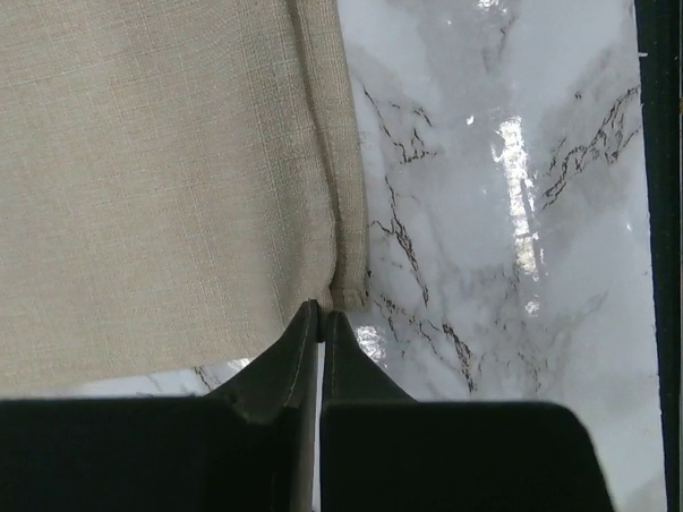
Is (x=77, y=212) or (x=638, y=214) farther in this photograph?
(x=77, y=212)

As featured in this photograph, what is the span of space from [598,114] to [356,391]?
0.12 m

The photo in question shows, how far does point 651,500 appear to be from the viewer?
0.17 meters

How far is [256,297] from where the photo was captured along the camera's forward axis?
164 millimetres

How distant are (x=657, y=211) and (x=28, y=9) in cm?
21.3

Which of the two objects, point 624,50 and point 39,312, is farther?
point 39,312

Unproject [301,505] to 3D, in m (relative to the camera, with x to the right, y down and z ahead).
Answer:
(-0.007, 0.042, 0.074)

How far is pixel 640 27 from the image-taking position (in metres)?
0.13

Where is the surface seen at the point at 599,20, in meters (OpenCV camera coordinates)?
(0.075, -0.068, 0.128)

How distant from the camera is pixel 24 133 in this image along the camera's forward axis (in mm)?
157

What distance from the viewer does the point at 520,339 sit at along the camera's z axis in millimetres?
159

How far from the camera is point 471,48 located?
0.438 ft

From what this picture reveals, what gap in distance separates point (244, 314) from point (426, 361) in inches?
2.80

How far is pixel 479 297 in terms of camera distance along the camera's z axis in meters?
0.16

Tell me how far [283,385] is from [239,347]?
0.09m

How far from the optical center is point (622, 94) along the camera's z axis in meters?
0.13

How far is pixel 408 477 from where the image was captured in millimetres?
29

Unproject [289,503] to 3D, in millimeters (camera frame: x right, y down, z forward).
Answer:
(-8, 37, 64)

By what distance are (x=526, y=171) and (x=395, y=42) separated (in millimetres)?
58

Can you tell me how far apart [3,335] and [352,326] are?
0.14 m

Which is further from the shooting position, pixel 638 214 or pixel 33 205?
pixel 33 205
